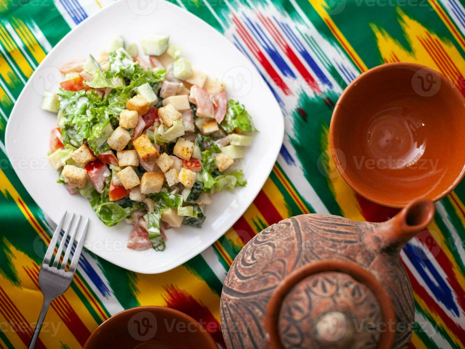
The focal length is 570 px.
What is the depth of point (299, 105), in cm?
53.3
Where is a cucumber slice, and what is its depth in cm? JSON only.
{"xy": [154, 45], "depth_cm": 50.9}
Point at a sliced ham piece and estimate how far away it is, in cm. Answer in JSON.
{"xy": [202, 102], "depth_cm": 50.4}
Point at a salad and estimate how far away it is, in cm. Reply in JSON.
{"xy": [147, 137], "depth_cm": 48.5}
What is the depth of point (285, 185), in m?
0.533
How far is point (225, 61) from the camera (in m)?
0.523
